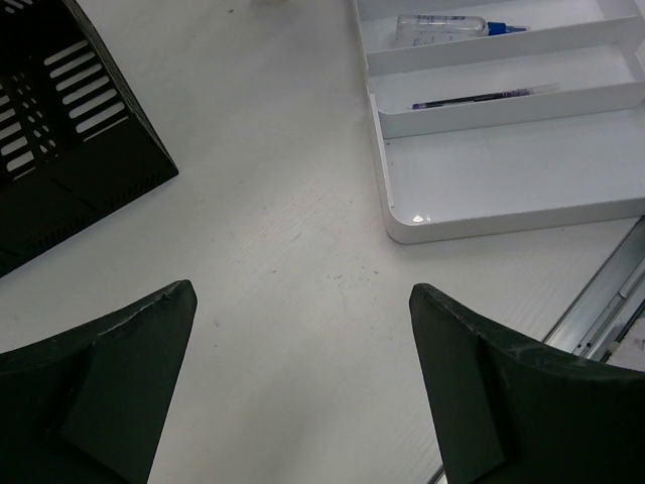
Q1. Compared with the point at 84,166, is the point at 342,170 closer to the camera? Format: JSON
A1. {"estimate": false}

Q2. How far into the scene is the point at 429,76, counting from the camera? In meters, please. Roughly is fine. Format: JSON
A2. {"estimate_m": 0.41}

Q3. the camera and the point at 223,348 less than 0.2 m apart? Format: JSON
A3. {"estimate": false}

